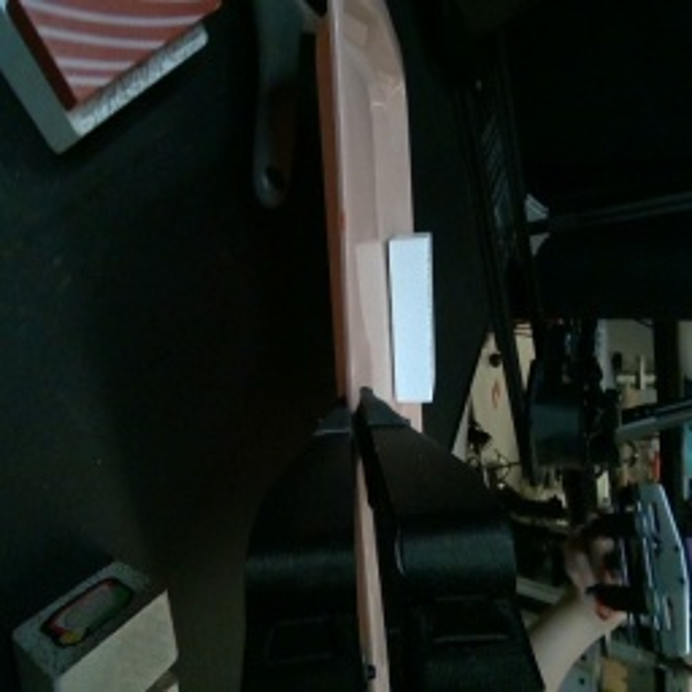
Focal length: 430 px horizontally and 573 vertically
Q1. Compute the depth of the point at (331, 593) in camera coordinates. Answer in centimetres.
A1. 6.9

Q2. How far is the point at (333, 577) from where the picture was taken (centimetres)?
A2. 7.0

